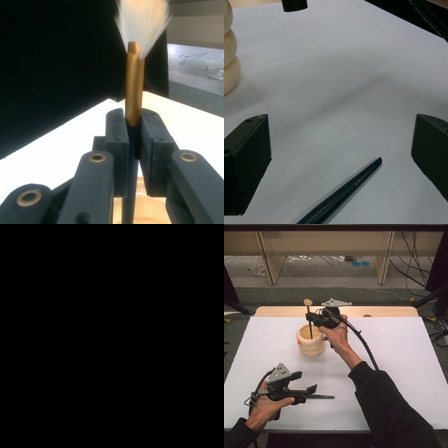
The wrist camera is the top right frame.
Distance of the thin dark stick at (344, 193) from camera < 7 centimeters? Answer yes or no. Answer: No.
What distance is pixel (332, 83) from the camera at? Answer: Approx. 28.6 centimeters.
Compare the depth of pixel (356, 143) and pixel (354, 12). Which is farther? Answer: Pixel (354, 12).
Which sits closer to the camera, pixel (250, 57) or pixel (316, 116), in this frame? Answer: Pixel (316, 116).
